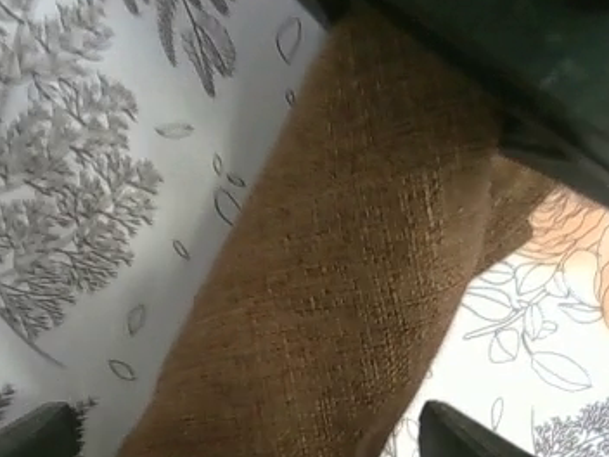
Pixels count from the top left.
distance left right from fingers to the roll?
1 cm right
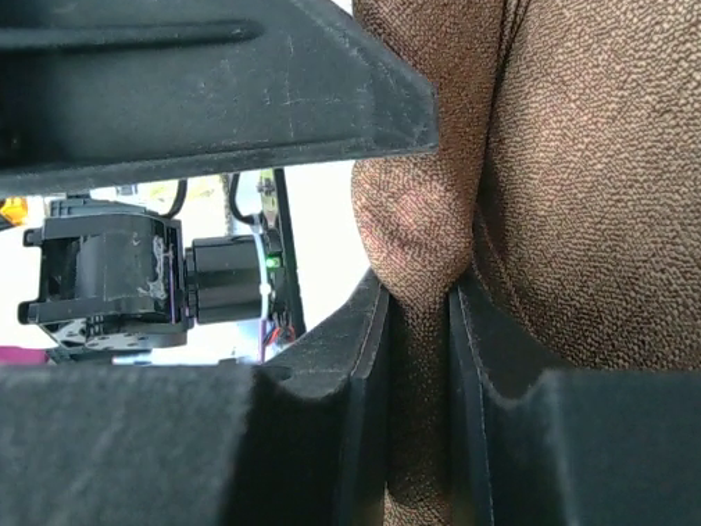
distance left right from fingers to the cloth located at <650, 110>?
4 cm right
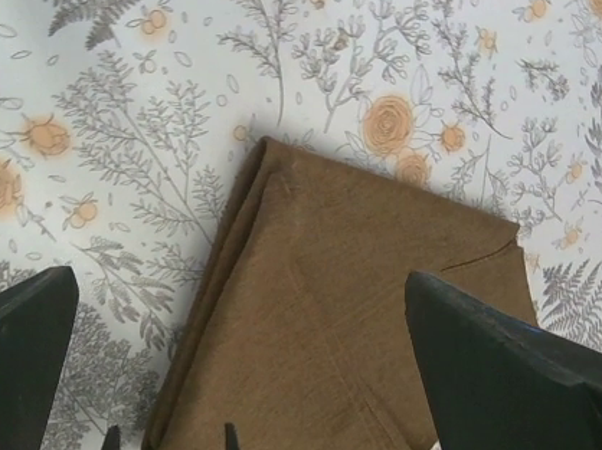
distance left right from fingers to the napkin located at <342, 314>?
7 cm right
